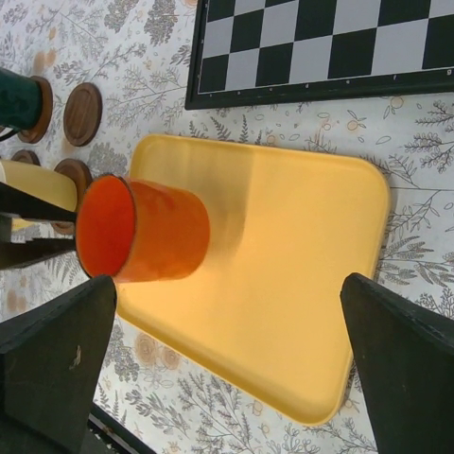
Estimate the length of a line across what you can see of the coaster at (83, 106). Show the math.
Physical span ≈ 9.0 cm
Edges: (82, 83), (82, 146)
Span in pixels = 146 - 83 = 63 px
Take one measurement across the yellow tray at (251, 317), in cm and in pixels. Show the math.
Physical span ≈ 22.3 cm
Edges: (222, 377), (267, 148)
Span in pixels = √((267 - 222)² + (377 - 148)²) = 233 px
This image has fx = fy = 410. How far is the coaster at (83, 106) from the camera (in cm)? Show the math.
Depth = focal length × physical span / span in pixels = 410 × 9.0 / 63 = 58.6 cm
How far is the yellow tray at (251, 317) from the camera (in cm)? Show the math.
Depth = focal length × physical span / span in pixels = 410 × 22.3 / 233 = 39.2 cm
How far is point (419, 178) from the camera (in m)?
0.30
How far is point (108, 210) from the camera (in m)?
0.35
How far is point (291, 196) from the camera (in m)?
0.36
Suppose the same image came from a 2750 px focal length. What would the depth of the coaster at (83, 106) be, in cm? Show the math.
Depth = focal length × physical span / span in pixels = 2750 × 9.0 / 63 = 392.9 cm
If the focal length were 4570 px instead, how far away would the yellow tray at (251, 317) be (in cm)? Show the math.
Depth = focal length × physical span / span in pixels = 4570 × 22.3 / 233 = 437.4 cm
